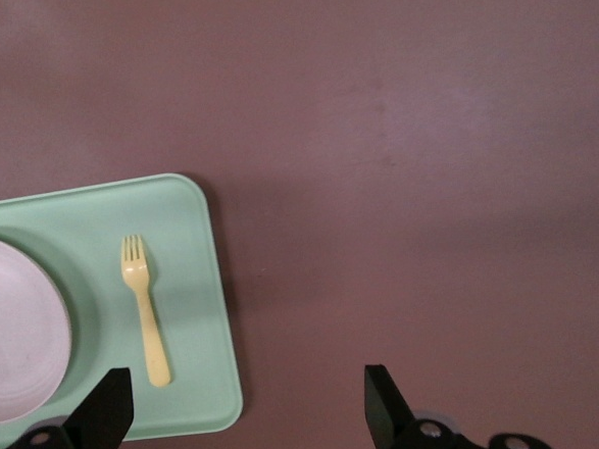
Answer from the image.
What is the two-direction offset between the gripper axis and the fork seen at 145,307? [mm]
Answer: It's 116 mm to the left and 46 mm down.
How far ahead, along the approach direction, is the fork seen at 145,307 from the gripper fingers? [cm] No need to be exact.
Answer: 23 cm ahead.
